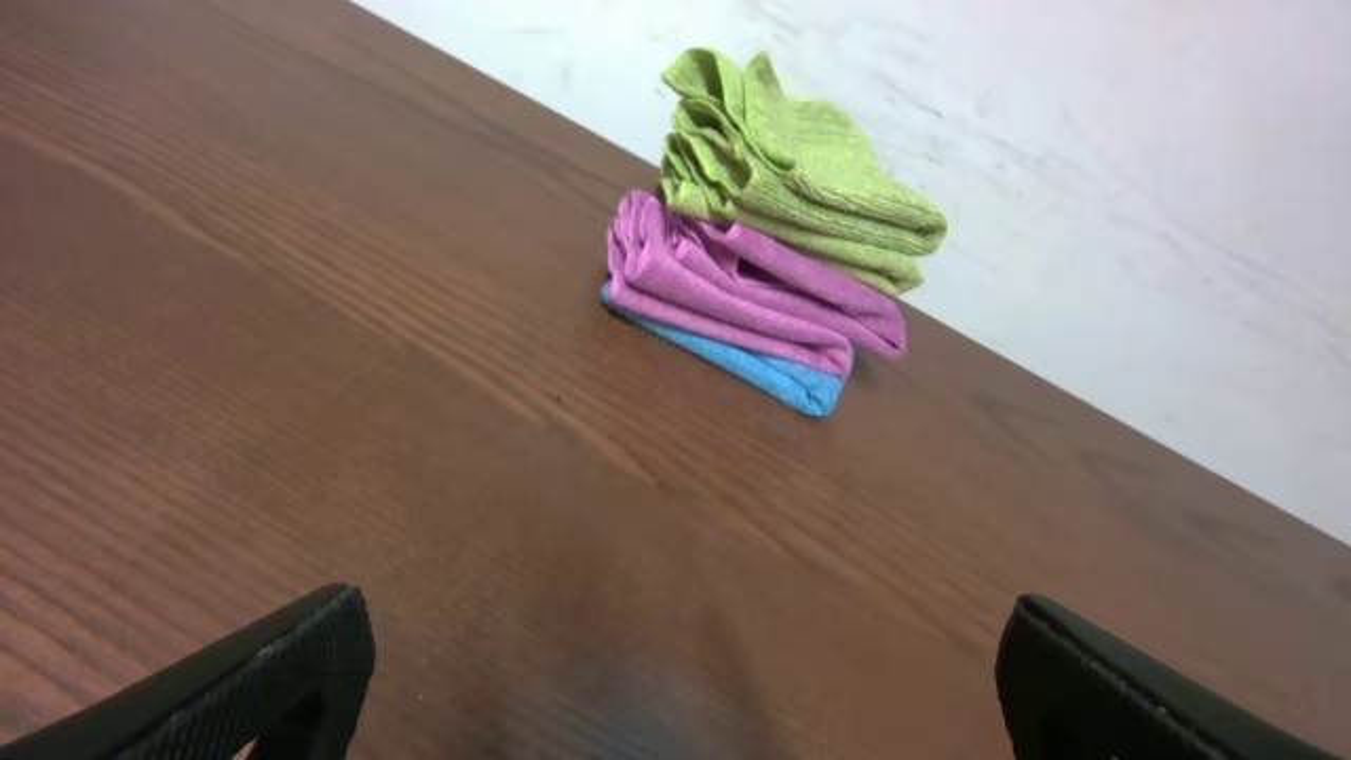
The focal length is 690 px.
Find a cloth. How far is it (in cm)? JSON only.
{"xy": [809, 389], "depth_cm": 41.4}
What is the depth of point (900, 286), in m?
0.423
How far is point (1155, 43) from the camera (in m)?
0.503
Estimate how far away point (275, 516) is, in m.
0.239
